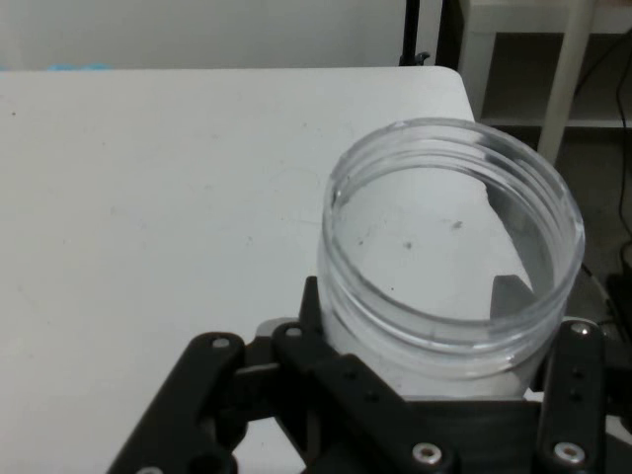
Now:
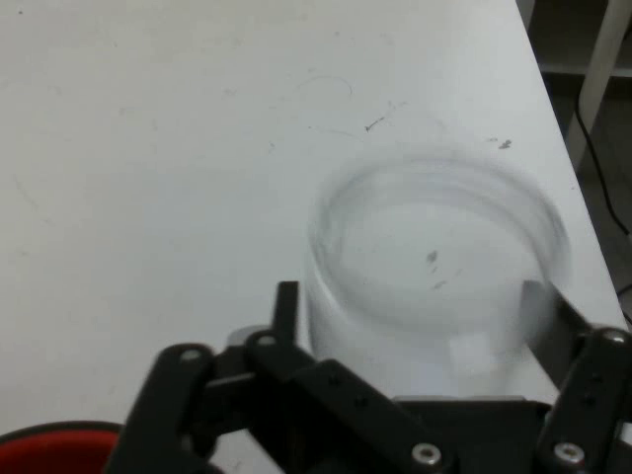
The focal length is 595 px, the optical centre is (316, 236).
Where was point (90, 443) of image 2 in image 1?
out of view
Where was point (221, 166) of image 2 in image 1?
[204, 260]
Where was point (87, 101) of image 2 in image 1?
[79, 201]
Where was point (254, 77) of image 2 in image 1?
[231, 171]
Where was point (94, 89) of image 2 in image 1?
[85, 189]
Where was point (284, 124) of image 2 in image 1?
[260, 217]
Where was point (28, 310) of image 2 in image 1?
[35, 410]
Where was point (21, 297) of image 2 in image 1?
[28, 398]
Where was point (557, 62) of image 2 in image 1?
[513, 117]
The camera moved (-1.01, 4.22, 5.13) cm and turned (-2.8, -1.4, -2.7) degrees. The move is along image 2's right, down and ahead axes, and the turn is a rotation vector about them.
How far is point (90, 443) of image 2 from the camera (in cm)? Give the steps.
Match in image 1: out of view, so can't triangulate
Depth by eye ~ 23.4 cm
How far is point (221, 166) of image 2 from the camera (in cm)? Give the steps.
Match in image 1: (204, 260)
Lens distortion: small
Without the rotation = (204, 260) rotated by (2.8, 1.4, 2.7) degrees = (219, 226)
Shift in y = 226 - 166 = 60 px
Pixels from centre = 226 - 236 = -10 px
Depth = (focal length * move down - pixels from centre * move ahead) / shift = (595 * 4.22 - (-10) * 5.13) / 60 = (2510.9 - (-51.3)) / 60 = 2562.2 / 60 = 42.7 cm
